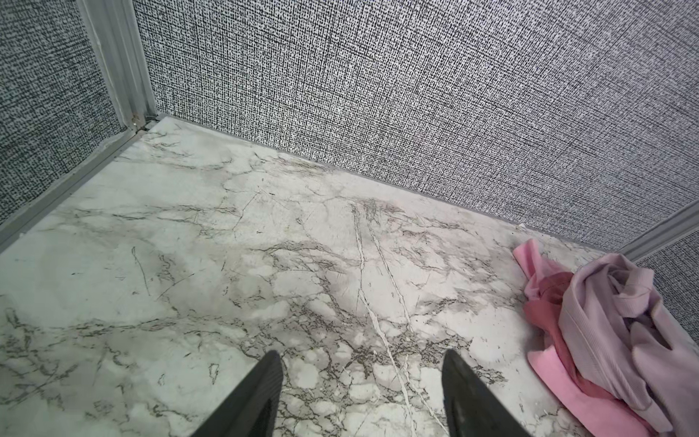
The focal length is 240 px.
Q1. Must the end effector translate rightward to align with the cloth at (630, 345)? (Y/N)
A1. Y

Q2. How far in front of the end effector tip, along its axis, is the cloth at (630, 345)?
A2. approximately 152 mm

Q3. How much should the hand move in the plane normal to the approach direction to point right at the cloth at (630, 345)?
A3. 355 mm to the right, 186 mm down

